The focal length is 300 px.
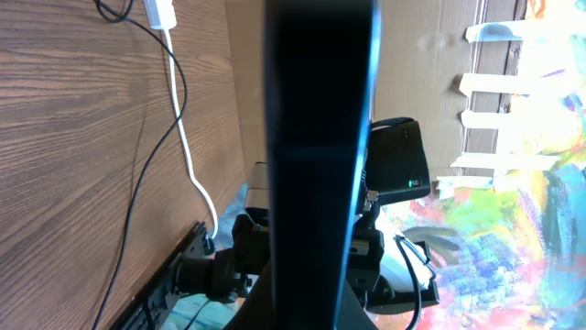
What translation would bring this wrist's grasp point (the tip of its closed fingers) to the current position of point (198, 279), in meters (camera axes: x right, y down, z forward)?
(-0.169, 0.168, 0.434)

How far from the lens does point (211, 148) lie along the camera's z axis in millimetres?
789

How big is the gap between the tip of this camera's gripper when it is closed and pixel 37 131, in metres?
0.365

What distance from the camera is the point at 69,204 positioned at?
357 millimetres

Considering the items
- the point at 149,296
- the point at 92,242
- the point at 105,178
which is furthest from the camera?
the point at 149,296

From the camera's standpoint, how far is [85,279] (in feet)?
1.239

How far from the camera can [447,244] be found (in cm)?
106.5

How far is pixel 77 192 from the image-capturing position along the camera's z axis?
0.369m

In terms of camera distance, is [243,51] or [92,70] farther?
[243,51]

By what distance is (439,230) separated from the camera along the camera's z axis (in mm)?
1050

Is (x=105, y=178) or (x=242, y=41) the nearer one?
(x=105, y=178)

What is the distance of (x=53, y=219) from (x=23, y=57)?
0.581 ft

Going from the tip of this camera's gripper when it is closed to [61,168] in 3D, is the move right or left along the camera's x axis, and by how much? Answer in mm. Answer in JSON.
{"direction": "left", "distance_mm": 274}

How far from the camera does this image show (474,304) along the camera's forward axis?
1.126 m

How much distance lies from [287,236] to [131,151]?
0.492m

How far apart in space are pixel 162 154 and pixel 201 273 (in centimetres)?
23.1

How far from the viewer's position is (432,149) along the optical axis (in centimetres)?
96.5

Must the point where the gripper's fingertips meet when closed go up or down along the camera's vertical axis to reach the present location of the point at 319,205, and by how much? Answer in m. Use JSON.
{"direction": "up", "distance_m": 0.027}

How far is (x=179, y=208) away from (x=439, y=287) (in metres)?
1.005

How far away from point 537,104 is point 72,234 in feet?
3.843

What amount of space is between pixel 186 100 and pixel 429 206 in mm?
851

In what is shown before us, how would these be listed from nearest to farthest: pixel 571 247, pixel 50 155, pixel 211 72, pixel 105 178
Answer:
pixel 50 155
pixel 105 178
pixel 211 72
pixel 571 247

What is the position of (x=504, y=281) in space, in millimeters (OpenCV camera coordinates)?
(779, 428, 1086)

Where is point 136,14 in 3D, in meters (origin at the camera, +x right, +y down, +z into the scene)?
(-0.259, -0.250, 0.487)

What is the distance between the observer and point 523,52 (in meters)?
0.854

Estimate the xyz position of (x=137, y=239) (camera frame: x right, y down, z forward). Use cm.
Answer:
(-25.4, 12.1, 48.2)
